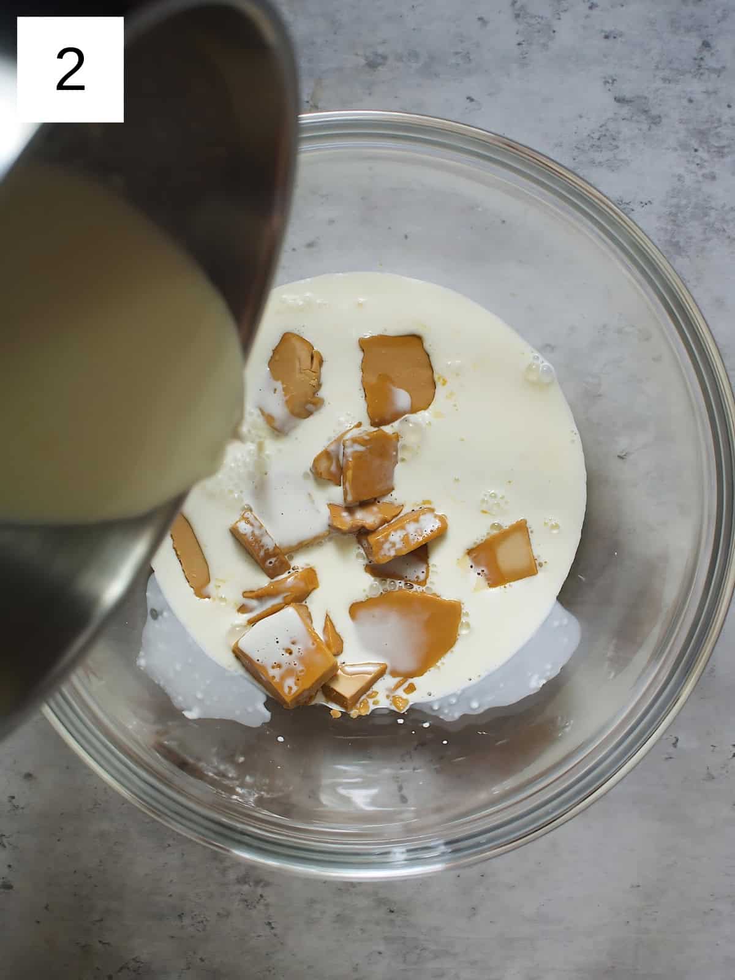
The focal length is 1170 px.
the caramel-colored chocolate piece at (407, 629) width across (centimetres): 4
camera depth of the caramel-colored chocolate piece at (407, 629) (centimetres): 41
